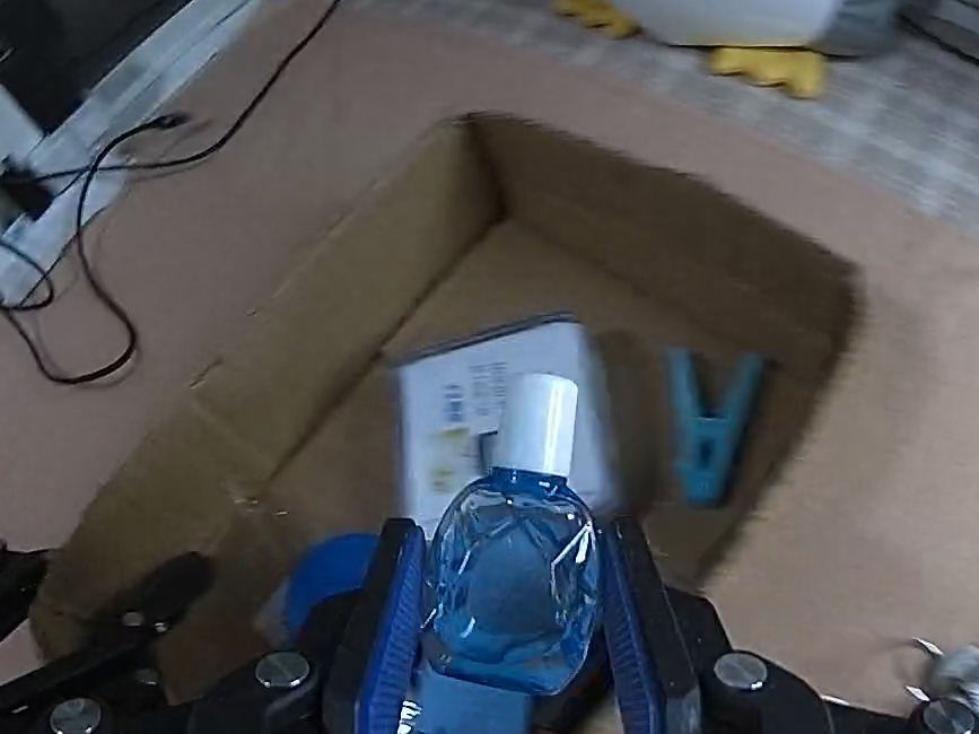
Operator: Suppose the blue clothespin and the white cap @ (x=534, y=439) were shifted, keeping their distances from the camera, so it looked straight through both. Which would be at the back, the blue clothespin or the white cap @ (x=534, y=439)?
Robot: The blue clothespin.
Operator: Switching this landscape shot to portrait by rotating it 90 degrees to the left, is the blue clothespin below or above the white cap @ (x=534, y=439)?
Robot: Above.
Operator: A point one quarter of the way from the white cap @ (x=534, y=439) toward the blue clothespin lies on which side of the white cap @ (x=534, y=439), left or right?
Robot: Right.
Operator: Would `dist(the blue clothespin) > dist(the white cap @ (x=534, y=439))` evaluate to true, with dist measured from the camera?
Robot: Yes.
